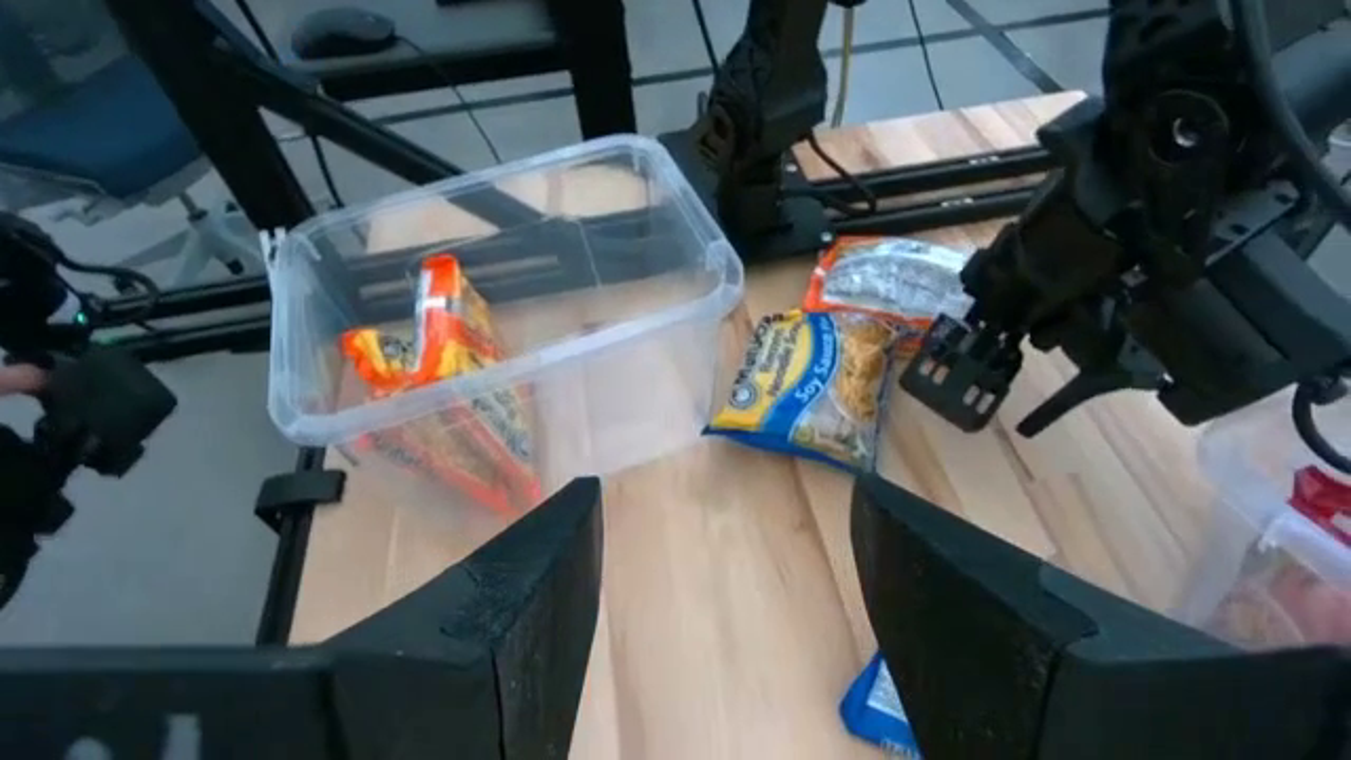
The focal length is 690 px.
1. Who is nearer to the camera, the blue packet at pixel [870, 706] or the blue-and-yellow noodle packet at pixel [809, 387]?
The blue packet is nearer.
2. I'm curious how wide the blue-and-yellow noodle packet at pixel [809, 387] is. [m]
0.095 meters wide.
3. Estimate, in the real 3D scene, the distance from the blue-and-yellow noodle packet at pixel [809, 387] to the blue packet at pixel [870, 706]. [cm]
roughly 18.9 centimeters
